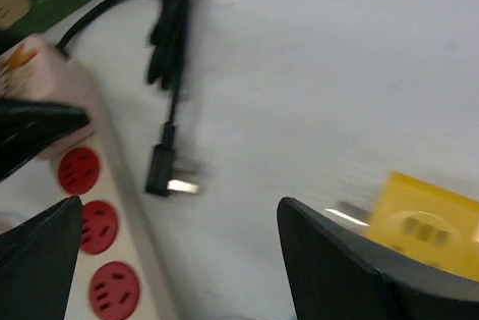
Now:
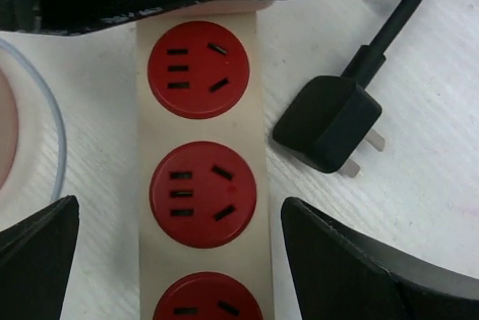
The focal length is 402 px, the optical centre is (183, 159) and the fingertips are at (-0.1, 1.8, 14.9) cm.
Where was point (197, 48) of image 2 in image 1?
[74, 162]
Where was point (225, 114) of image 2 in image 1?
[94, 185]
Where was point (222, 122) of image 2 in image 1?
[94, 189]
